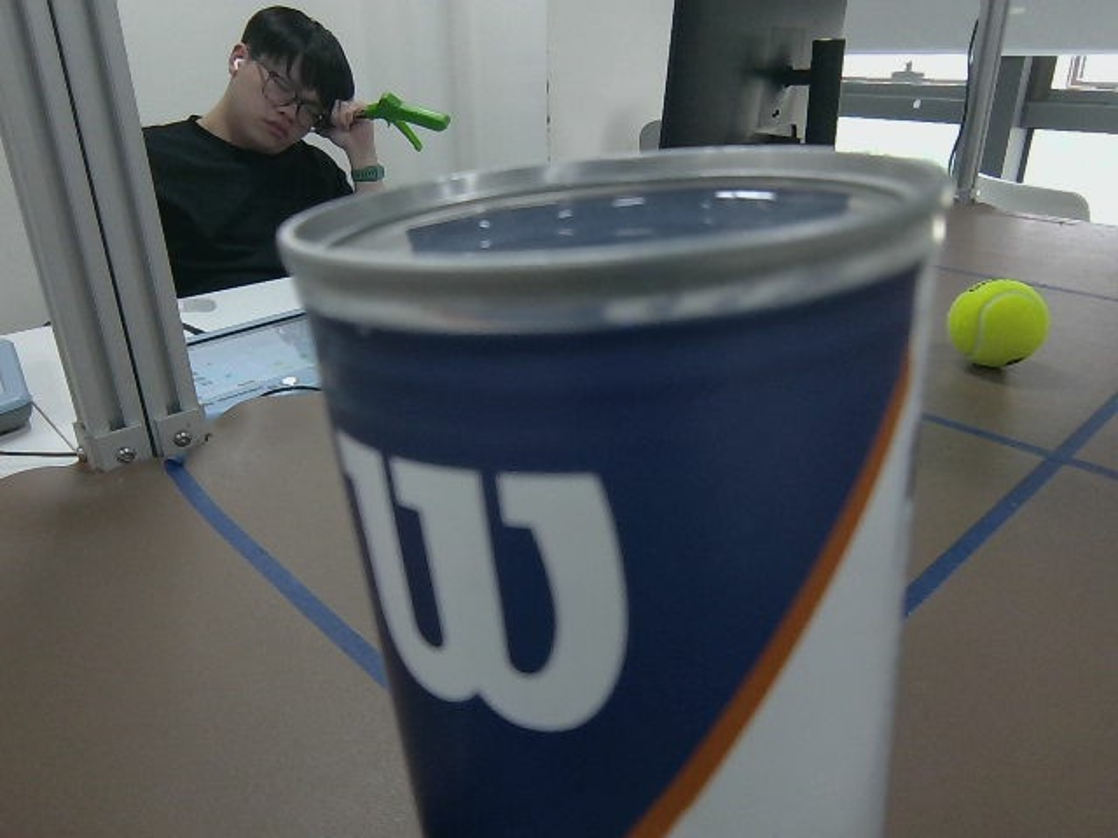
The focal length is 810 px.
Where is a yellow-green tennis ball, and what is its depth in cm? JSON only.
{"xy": [1000, 318], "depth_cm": 59.0}
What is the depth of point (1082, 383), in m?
0.60
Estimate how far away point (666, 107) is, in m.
0.91
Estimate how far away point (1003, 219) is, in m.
1.13
